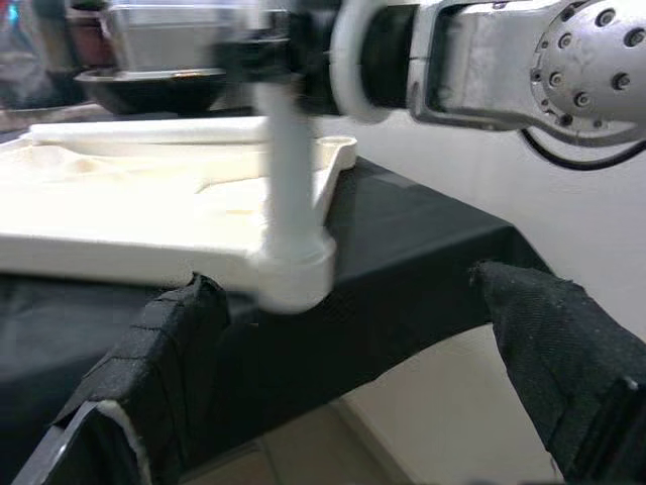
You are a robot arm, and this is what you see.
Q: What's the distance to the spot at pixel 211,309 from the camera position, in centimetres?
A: 9.5cm
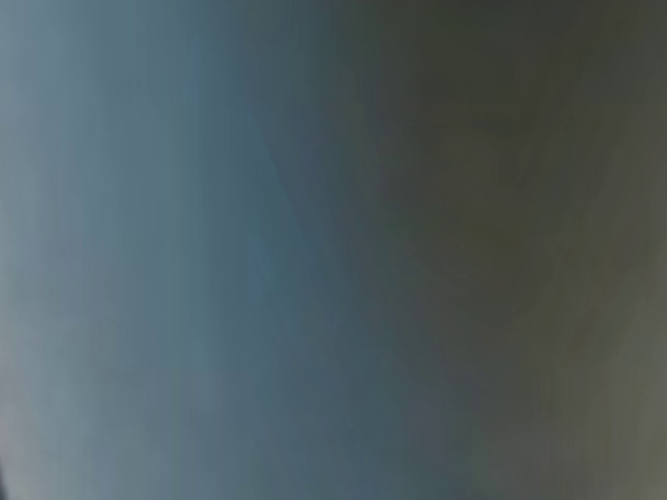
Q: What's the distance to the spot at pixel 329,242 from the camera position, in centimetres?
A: 4.3cm
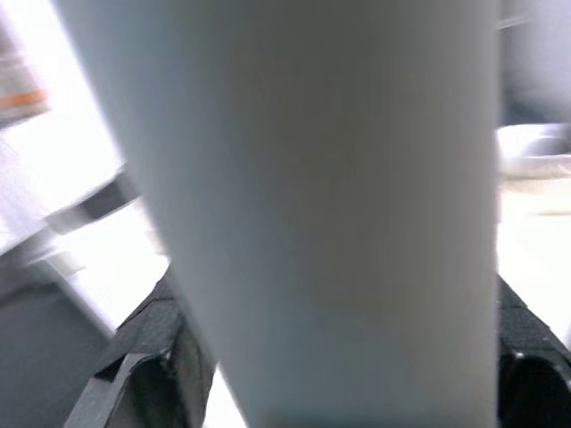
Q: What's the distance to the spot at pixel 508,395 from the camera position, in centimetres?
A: 6.4cm
